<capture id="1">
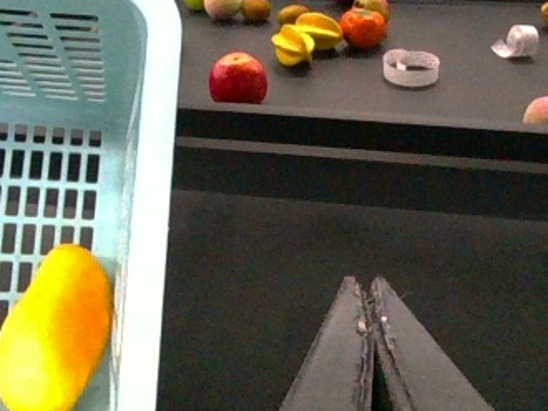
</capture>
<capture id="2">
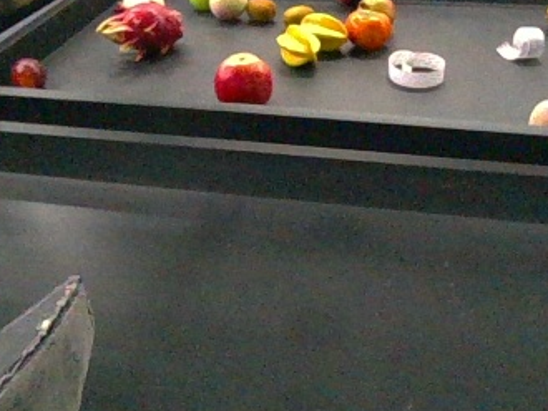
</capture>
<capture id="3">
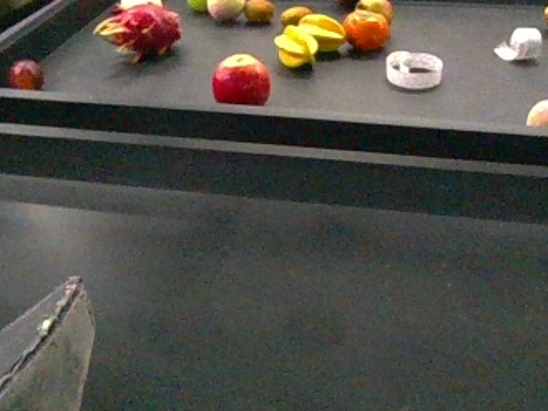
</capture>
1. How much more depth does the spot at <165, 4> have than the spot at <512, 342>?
80.0 cm
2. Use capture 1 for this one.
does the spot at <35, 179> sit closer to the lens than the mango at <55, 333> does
nope
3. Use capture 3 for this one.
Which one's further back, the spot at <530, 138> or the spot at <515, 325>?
the spot at <530, 138>
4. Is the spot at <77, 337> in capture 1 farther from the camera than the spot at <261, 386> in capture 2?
nope
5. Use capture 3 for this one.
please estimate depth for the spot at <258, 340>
66.7 cm
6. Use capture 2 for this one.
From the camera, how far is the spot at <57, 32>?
126.3 cm
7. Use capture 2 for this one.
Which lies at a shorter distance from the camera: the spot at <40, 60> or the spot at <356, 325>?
the spot at <356, 325>
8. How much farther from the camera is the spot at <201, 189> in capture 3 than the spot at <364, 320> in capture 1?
78.5 cm
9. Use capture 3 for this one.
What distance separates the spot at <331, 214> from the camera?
82.4 cm
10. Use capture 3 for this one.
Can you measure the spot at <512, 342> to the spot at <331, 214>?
26.7 cm
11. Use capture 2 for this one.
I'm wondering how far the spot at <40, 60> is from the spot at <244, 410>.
86.5 cm
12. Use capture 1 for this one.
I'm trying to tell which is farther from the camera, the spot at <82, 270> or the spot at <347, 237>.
the spot at <347, 237>
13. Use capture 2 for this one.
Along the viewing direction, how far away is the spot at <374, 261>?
75.2 cm
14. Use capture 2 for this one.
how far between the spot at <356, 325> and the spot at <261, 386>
11.7 cm
